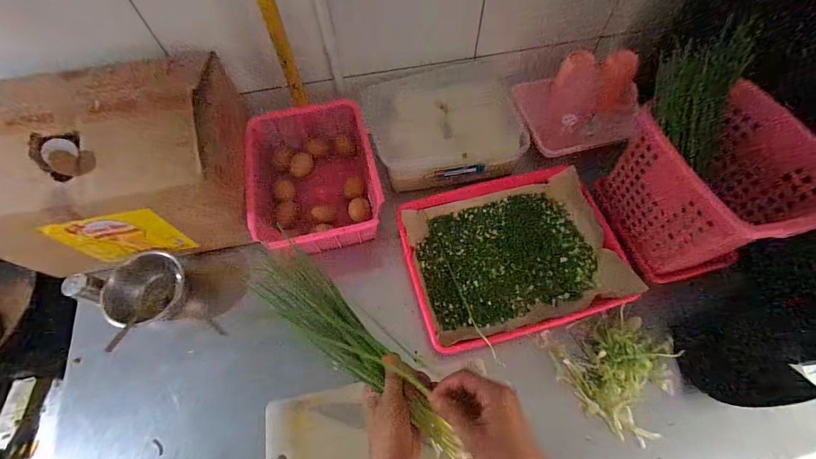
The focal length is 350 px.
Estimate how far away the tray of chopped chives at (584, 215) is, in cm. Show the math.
Endpoints: (412, 285), (610, 228)
Real size ≈ 37.1 cm
Size in pixels = √((610 - 412)² + (285 - 228)²) = 206 px
Depth = focal length × real size / size in pixels = 350 × 37.1 / 206 = 63.0 cm
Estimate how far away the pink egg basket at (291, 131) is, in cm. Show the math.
Endpoints: (313, 104), (313, 252)
Real size ≈ 28.2 cm
Size in pixels = 252 - 104 = 148 px
Depth = focal length × real size / size in pixels = 350 × 28.2 / 148 = 66.7 cm
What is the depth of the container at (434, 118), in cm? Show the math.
Endpoints: (375, 145), (518, 111)
Real size ≈ 29.9 cm
Size in pixels = √((518 - 375)² + (145 - 111)²) = 147 px
Depth = focal length × real size / size in pixels = 350 × 29.9 / 147 = 71.2 cm
